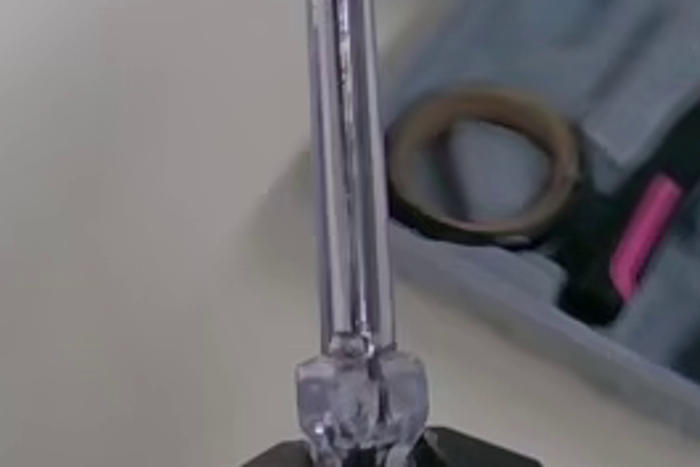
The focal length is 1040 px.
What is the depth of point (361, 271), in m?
0.10
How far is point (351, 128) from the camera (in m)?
0.10
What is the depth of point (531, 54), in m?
0.24
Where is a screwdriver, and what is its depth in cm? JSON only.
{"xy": [359, 388], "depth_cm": 9.7}
